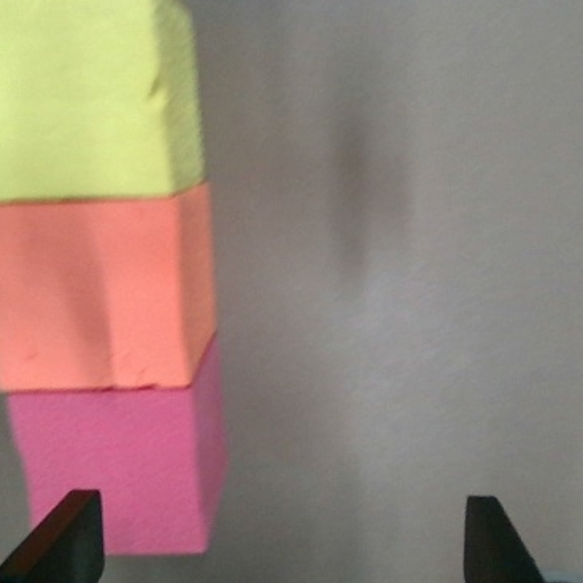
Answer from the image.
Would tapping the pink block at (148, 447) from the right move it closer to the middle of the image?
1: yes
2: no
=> 2
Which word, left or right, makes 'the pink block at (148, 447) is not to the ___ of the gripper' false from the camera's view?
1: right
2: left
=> 2
